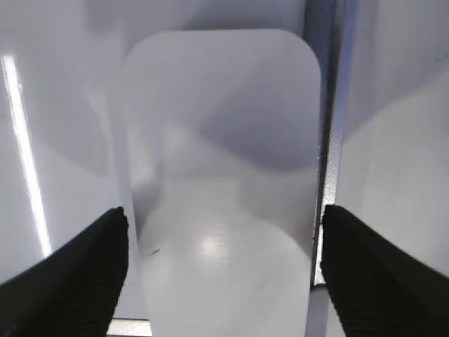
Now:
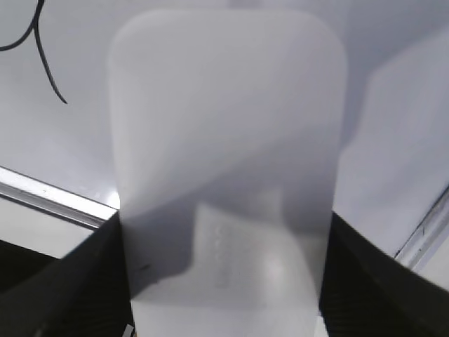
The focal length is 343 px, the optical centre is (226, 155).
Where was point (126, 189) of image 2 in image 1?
moved
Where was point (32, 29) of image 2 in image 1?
out of view
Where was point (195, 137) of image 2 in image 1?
out of view
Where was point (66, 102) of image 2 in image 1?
out of view
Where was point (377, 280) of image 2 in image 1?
on the gripper
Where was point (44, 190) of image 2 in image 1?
out of view
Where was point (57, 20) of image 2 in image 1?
out of view
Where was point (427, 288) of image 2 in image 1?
on the gripper
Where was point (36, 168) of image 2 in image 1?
out of view
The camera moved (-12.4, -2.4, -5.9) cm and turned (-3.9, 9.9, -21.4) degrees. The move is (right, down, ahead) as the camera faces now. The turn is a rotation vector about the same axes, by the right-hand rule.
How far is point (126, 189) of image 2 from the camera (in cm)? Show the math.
In image 1: it moved, so can't triangulate
Depth by eye ≈ 10.2 cm
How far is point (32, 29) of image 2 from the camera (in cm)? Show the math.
In image 1: out of view, so can't triangulate
Depth by eye ≈ 17.2 cm
